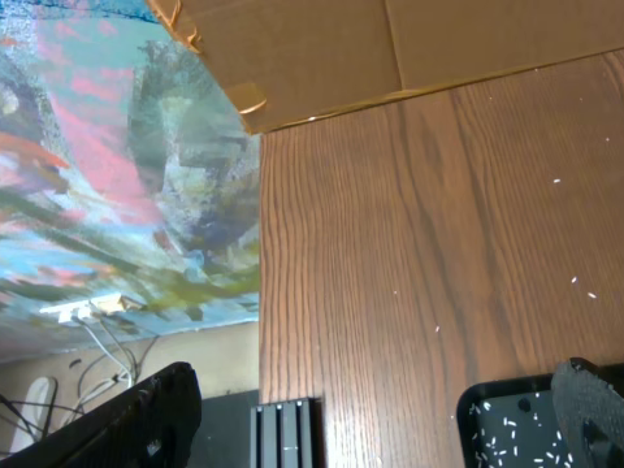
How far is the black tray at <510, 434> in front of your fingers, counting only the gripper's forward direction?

Roughly 18.1 centimeters.

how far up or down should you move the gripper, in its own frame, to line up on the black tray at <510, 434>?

Down by 24.5 centimeters.

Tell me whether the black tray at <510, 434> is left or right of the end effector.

Right!

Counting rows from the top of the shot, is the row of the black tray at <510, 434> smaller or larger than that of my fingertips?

Larger.

